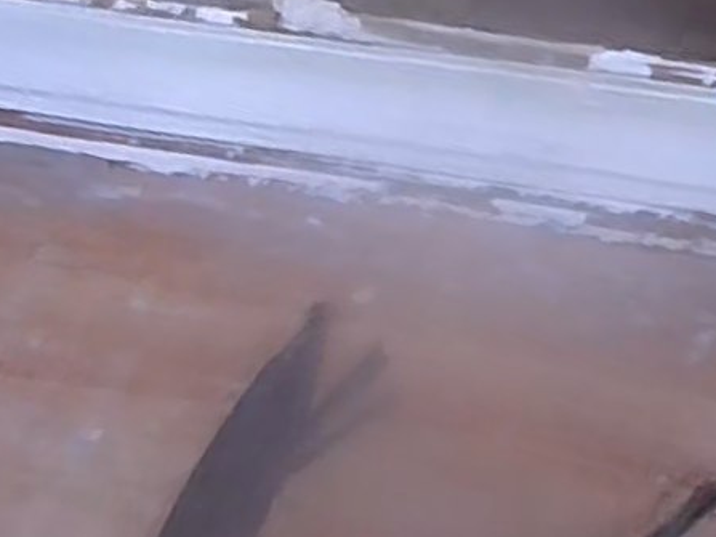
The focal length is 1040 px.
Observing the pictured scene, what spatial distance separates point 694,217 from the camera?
61.3 centimetres

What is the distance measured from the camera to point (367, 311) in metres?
0.655

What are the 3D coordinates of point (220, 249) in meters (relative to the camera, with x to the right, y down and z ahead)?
(-0.089, -0.010, 0.678)

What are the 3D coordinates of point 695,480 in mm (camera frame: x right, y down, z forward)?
(191, 121, 579)

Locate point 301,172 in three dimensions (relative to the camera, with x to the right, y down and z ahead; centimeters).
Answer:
(-3.4, -5.6, 64.7)

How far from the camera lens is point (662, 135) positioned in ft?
2.054

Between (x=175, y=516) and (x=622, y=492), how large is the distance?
0.254 metres

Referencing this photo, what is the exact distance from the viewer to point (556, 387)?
626mm

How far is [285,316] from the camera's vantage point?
0.652 meters

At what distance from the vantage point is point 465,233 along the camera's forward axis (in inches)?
26.85

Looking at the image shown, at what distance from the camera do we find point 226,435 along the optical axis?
60.8 cm

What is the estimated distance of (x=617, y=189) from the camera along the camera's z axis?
2.057ft

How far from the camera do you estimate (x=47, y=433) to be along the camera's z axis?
24.24 inches
